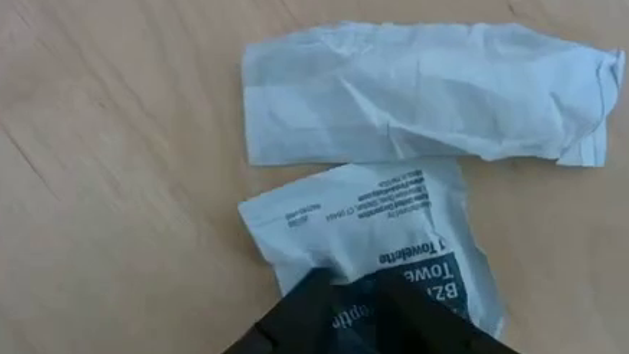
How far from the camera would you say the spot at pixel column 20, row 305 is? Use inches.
4.1
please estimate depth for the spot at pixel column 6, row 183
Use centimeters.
10.3
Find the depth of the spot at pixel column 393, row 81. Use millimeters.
103
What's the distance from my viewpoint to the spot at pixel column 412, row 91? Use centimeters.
10.4
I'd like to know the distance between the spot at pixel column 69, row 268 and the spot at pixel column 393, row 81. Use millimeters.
84
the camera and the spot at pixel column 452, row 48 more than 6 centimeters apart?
Yes
